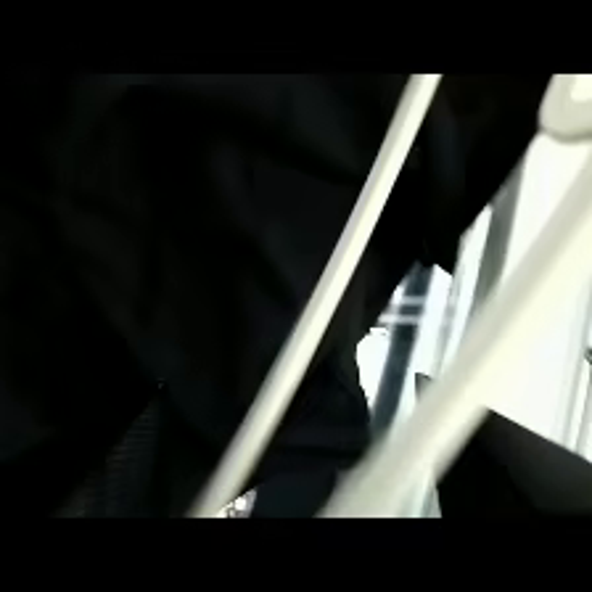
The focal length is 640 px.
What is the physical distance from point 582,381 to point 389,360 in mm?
136

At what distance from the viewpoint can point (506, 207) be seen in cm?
36.9

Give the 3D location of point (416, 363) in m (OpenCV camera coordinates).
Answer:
(0.076, 0.031, 0.345)

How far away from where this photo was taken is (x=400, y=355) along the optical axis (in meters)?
0.34

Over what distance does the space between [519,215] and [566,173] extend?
0.05 metres

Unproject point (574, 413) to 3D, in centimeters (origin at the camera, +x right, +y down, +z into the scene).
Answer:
(18.1, 6.5, 38.4)

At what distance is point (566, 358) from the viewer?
0.38 m

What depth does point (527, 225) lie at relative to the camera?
1.230ft

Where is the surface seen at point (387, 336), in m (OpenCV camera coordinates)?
(0.059, 0.016, 0.338)

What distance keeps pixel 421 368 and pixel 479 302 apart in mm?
54

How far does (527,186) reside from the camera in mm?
375

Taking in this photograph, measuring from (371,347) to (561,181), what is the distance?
16.5 centimetres

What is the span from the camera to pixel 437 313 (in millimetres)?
350

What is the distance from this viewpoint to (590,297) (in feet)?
1.29

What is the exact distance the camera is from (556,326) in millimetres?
382

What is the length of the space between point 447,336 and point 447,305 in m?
0.02

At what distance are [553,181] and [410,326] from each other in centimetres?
13.4

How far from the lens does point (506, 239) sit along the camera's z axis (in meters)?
0.37
